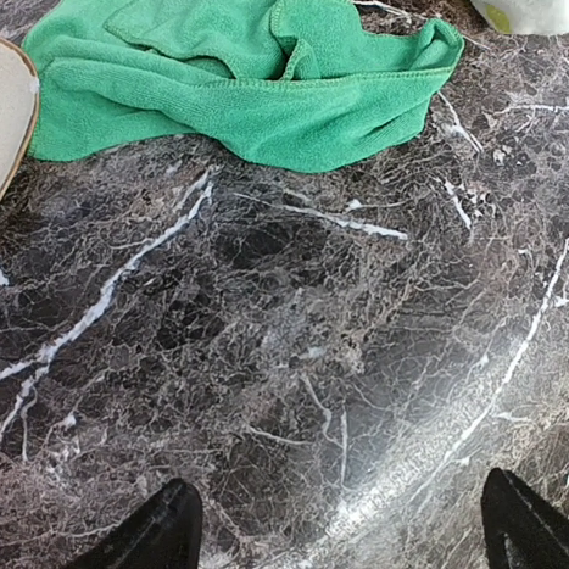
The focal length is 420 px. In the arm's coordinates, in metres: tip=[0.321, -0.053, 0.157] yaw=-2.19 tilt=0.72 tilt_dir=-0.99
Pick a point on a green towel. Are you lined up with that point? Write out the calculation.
Green towel: at (274, 71)
Spot straight below the gripper: (266, 434)
Offset right in the picture: about -0.006 m
Offset up in the picture: about 0.215 m
Picture right, in the arm's axes = (cos(yaw), sin(yaw)) = (cos(-2.19), sin(-2.19)) = (-0.580, -0.814)
Picture up, in the arm's axes = (-sin(yaw), cos(yaw)) = (0.814, -0.580)
Move = offset right * picture right + offset up * picture up = -0.006 * (-0.580, -0.814) + 0.215 * (0.814, -0.580) = (0.178, -0.120) m
Target = tip + move = (0.321, -0.053) + (0.178, -0.120) = (0.499, -0.173) m
Length of the move = sqrt(0.178^2 + (-0.120)^2) = 0.215 m
Lined up (within 0.02 m)? 0.215 >= 0.02, so no
